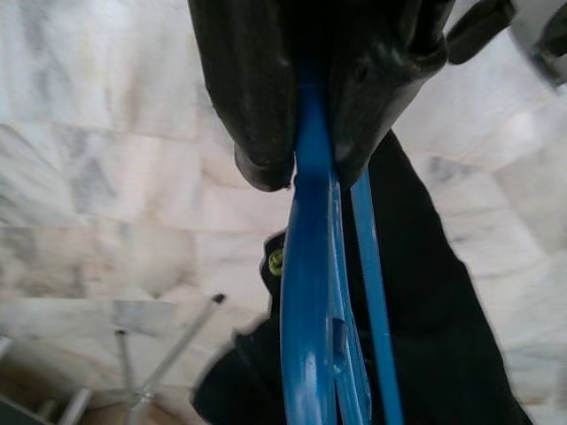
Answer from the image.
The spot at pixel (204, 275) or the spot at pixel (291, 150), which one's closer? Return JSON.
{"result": "spot at pixel (291, 150)"}
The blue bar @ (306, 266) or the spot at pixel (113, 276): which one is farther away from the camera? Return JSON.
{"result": "spot at pixel (113, 276)"}
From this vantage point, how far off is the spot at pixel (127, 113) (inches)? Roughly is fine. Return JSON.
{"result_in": 31}
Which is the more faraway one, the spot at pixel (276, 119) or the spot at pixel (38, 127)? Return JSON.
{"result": "spot at pixel (38, 127)"}
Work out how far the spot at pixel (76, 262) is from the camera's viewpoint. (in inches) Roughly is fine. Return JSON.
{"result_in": 42}
